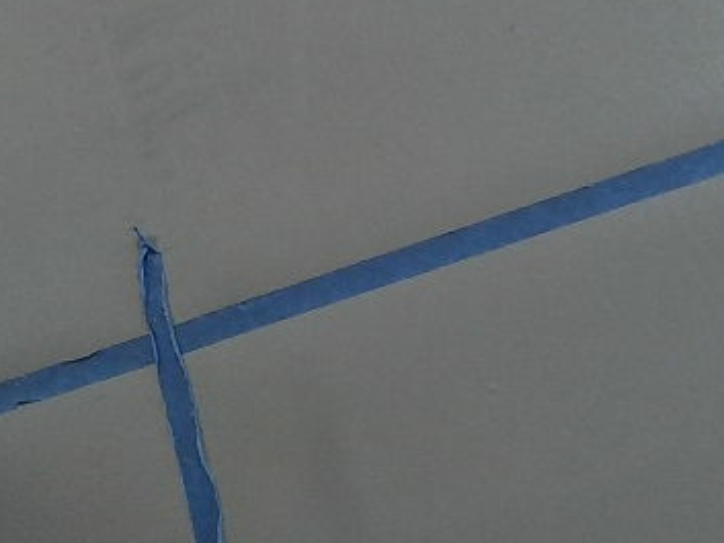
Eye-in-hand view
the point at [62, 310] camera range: 0.312m
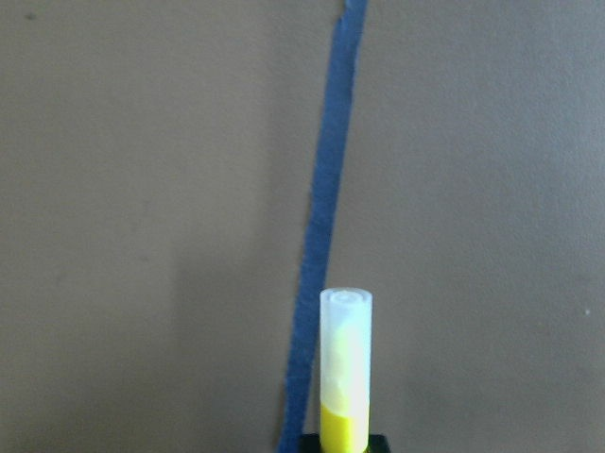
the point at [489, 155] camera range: 0.157m
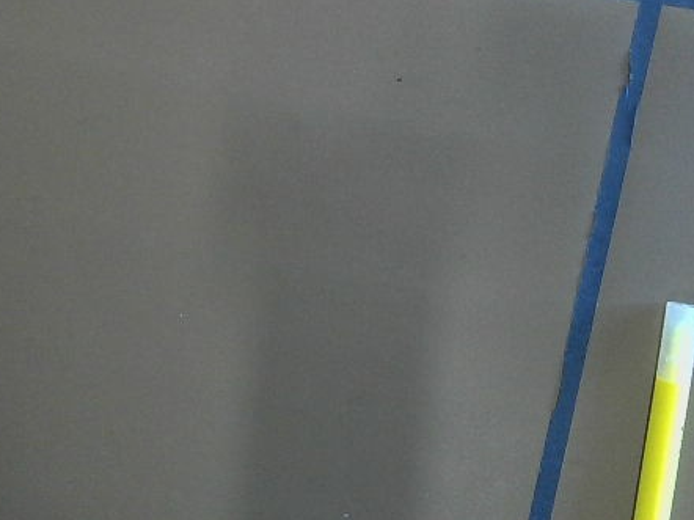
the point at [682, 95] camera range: 0.324m
